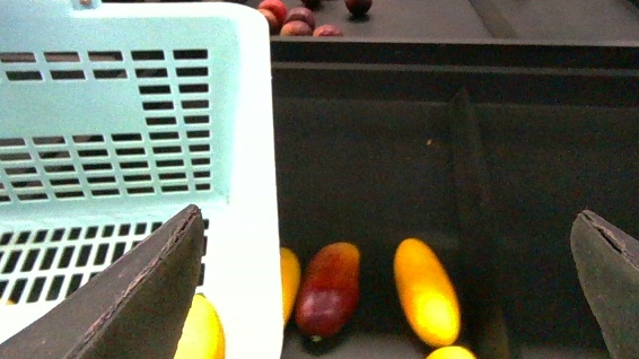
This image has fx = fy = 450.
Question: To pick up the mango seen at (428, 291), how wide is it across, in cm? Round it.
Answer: 6 cm.

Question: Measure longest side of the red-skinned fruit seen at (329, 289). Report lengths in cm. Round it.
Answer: 10 cm.

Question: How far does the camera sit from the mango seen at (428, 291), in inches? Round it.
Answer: 19 in.

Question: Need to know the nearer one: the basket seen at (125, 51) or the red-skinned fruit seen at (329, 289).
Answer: The basket.

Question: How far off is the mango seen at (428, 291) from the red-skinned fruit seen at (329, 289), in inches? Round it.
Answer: 4 in.

